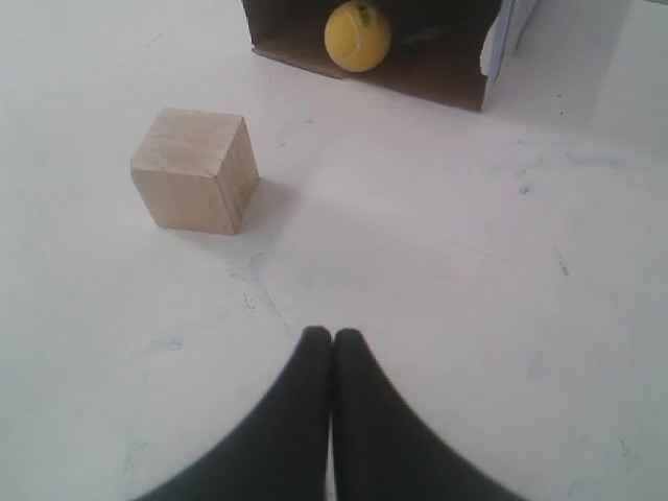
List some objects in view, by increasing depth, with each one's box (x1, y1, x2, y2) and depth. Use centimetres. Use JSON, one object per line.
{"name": "wooden block", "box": [130, 110, 259, 235], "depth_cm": 32.9}
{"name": "yellow ball", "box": [325, 0, 391, 72], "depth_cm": 45.4}
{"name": "open cardboard box", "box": [243, 0, 538, 111], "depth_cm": 50.1}

